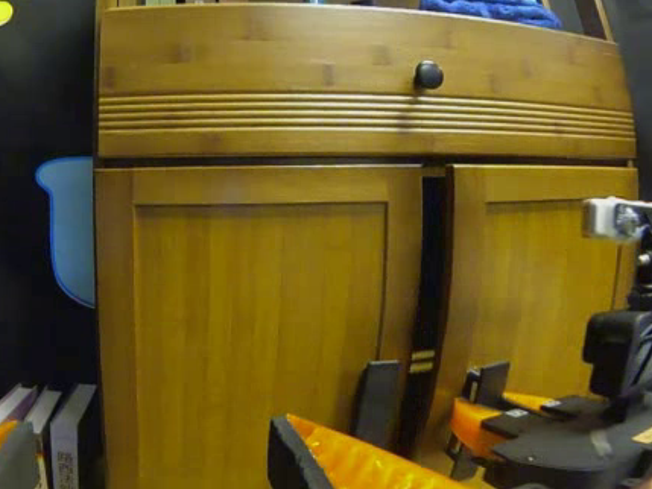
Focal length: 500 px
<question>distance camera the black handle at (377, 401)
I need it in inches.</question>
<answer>16.8 in</answer>
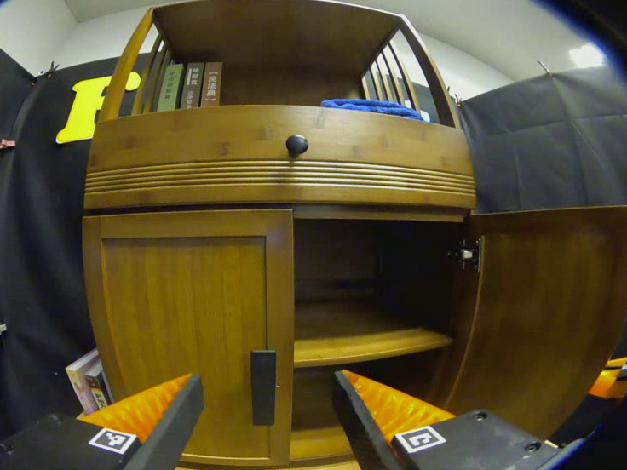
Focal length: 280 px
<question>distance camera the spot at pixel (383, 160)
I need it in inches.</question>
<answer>13.7 in</answer>
